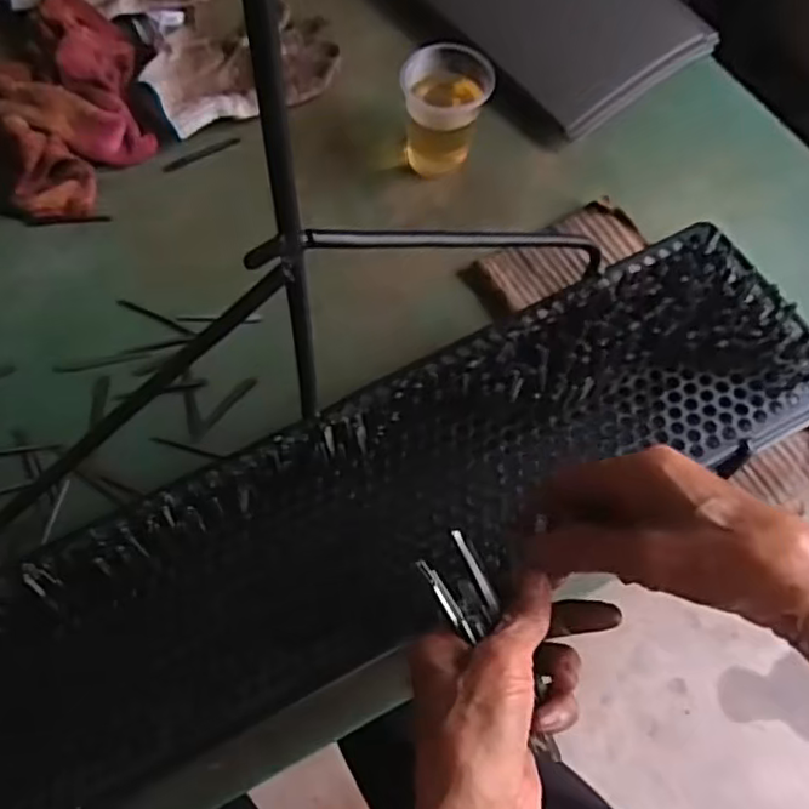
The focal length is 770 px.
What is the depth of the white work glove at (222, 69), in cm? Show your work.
Endpoints: (139, 83), (328, 26)
Real size ≈ 16.8 cm
Apparent size = √((328 - 139)² + (83 - 26)²) = 197 px
Distance from the camera = focal length × real size / apparent size = 770 × 16.8 / 197 = 65.7 cm
